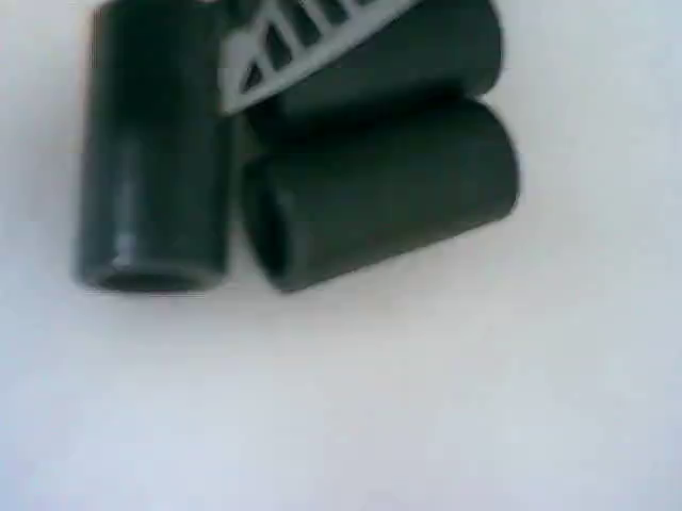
**What is the depth value of the surface at column 531, row 193 (m)? Leave out the unit.**
0.147

